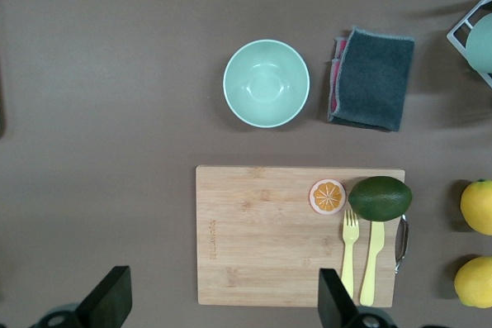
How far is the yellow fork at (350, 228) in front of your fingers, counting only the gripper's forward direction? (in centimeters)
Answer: roughly 33.3 centimeters
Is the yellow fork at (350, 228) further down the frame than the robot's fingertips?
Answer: no
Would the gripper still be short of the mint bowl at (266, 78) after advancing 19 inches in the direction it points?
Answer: no
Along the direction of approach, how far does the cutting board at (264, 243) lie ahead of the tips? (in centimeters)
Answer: roughly 34.6 centimeters
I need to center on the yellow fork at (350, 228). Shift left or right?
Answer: right
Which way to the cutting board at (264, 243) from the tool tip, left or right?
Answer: right
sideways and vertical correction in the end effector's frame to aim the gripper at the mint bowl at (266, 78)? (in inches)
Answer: right 1.6 inches / up 5.7 inches
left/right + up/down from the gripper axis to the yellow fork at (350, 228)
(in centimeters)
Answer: right 17.5 centimeters / down 8.8 centimeters
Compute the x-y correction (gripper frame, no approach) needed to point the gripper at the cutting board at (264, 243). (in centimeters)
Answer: right 4.0 centimeters / down 11.7 centimeters
